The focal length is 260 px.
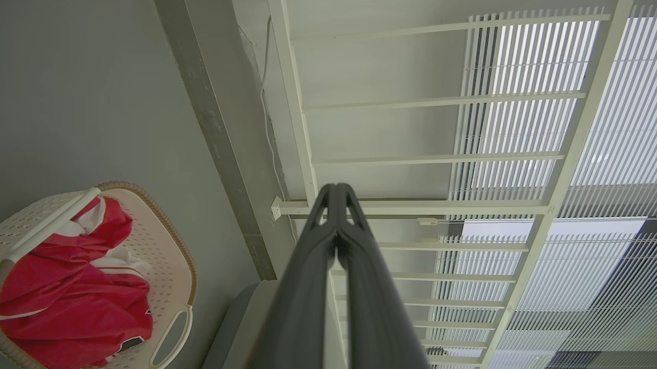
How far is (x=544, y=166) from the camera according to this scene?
914mm

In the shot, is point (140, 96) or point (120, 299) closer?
point (120, 299)

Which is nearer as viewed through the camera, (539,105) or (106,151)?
(106,151)

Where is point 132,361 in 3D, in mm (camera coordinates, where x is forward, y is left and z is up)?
(392, 306, -277)

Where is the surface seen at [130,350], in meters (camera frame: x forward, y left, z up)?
(0.404, 0.318, -0.268)

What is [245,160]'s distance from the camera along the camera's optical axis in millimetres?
825

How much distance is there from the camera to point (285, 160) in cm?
115.0

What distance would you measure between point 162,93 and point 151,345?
20.26 inches

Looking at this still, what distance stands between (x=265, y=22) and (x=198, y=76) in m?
0.33

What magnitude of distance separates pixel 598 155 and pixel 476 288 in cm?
74.0

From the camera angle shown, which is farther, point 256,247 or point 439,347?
point 439,347

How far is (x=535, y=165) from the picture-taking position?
0.92 meters

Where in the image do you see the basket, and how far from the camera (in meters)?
[165,245], 0.452 meters

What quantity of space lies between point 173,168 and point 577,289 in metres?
1.83

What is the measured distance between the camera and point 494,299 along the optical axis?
4.068 ft

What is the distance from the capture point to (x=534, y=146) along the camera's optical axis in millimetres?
870

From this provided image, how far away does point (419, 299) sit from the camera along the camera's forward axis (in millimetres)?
1329

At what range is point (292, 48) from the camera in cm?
72.2
